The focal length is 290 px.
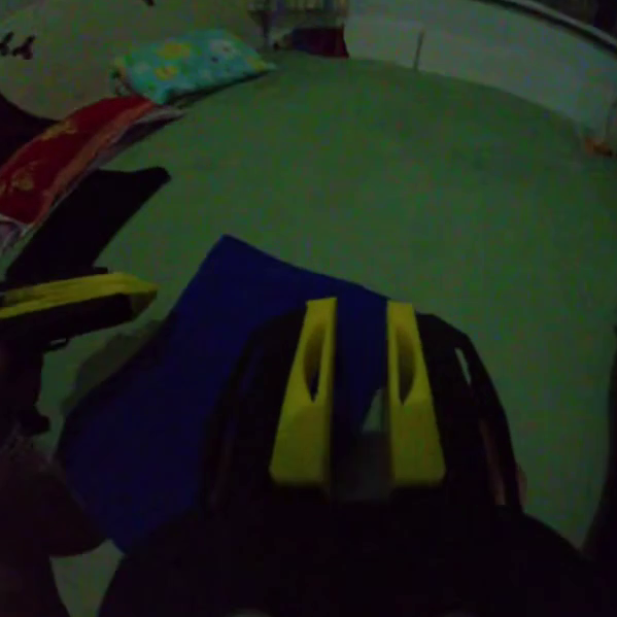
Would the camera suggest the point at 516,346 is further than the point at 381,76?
No

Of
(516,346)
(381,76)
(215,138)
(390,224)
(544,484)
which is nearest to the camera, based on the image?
(544,484)

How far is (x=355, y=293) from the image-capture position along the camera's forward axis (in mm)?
302

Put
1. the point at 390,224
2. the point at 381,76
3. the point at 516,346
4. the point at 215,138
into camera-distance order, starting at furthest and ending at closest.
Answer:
the point at 381,76 → the point at 215,138 → the point at 390,224 → the point at 516,346

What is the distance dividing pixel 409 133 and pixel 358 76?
624 millimetres

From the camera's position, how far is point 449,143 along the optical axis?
0.526m

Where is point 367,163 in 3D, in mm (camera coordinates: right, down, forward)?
(96, -260, 473)

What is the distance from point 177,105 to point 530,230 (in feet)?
3.525

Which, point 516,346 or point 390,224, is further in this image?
point 390,224

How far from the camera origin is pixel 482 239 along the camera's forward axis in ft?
1.118

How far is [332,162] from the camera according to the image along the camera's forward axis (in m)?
0.483

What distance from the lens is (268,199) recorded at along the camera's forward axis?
42.7 centimetres

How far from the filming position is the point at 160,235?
411 mm

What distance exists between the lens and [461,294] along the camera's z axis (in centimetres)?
29.2

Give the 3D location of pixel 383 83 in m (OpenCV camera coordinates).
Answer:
(0.233, -0.817, 0.847)

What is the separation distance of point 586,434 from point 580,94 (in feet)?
5.092

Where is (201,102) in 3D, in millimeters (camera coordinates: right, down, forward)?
(-402, -705, 847)

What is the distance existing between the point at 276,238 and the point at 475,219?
0.939ft

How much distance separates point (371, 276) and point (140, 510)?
1.106 feet

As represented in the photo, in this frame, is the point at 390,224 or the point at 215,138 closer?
the point at 390,224

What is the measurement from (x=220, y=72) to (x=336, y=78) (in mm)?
441

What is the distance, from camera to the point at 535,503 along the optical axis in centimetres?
16.3

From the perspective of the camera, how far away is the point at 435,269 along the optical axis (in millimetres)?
318
